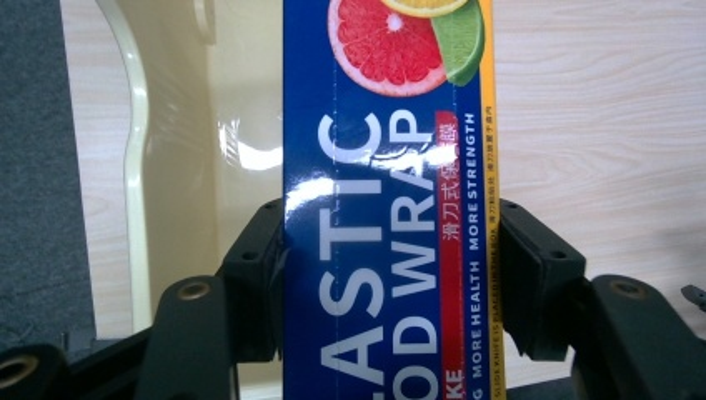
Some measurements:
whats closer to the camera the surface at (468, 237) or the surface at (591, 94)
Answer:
The surface at (468, 237)
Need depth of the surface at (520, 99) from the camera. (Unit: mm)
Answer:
~405 mm
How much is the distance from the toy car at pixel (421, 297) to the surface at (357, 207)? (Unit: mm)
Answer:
I can't see the toy car here.
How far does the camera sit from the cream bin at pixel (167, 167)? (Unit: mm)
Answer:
~240 mm
